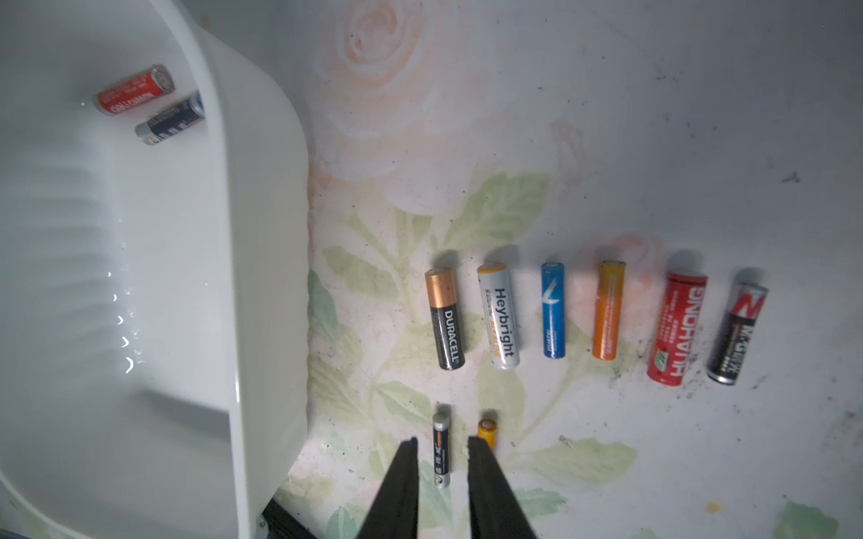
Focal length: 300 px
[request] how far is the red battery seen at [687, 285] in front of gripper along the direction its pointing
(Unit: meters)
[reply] Approximately 0.05 meters
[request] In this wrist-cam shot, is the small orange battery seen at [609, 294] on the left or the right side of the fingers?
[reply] Right
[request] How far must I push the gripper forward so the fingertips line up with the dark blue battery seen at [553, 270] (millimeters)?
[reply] Approximately 62 millimeters
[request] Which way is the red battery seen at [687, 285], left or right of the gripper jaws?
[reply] Right
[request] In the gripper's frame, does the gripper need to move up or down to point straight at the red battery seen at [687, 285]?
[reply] Up
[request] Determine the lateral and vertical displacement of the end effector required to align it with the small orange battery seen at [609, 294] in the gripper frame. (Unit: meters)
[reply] 0.08 meters to the right; 0.02 meters up
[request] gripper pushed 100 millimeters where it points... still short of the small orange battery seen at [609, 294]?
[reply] Nope
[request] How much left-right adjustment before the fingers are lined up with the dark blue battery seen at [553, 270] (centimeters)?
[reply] 5 centimeters to the right
